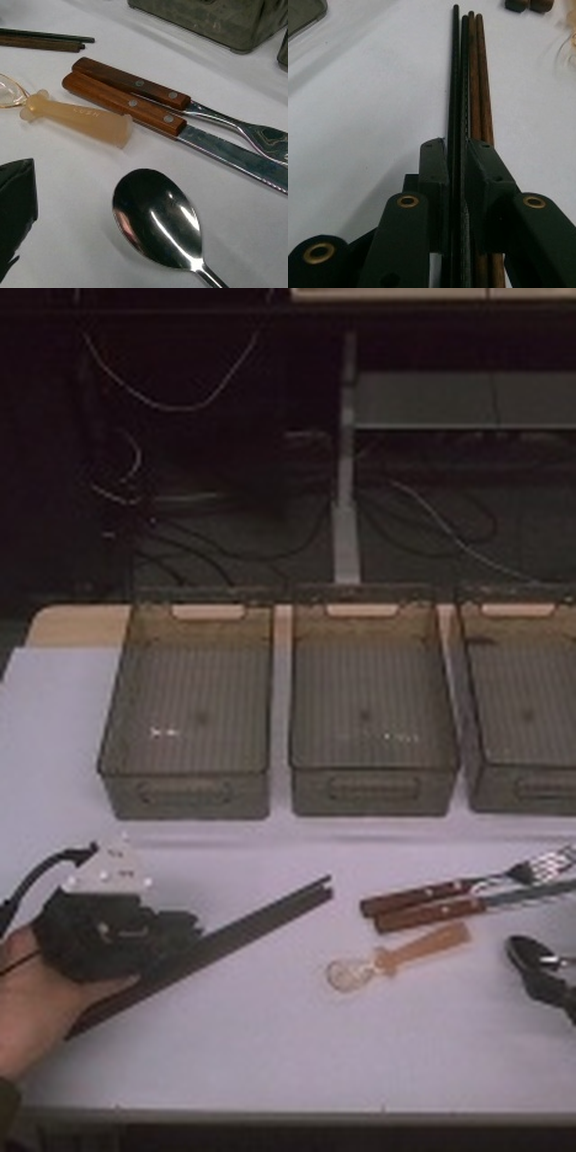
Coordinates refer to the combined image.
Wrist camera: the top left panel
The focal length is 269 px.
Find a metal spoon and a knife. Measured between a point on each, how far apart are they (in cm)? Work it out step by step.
Metal spoon: pixel (159, 223), depth ≈ 12.0 cm
Knife: pixel (165, 121), depth ≈ 16.4 cm
Offset across the image ≈ 5.1 cm
Depth offset = 16.4 - 12.0 = 4.4 cm
Total distance = √(offset across the image² + depth offset²) = √(5.1² + 4.4²) = 6.7 cm
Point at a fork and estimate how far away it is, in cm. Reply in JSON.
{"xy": [219, 116], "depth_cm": 16.8}
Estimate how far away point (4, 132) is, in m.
0.18
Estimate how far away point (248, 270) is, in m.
0.12
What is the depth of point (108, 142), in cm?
16.7
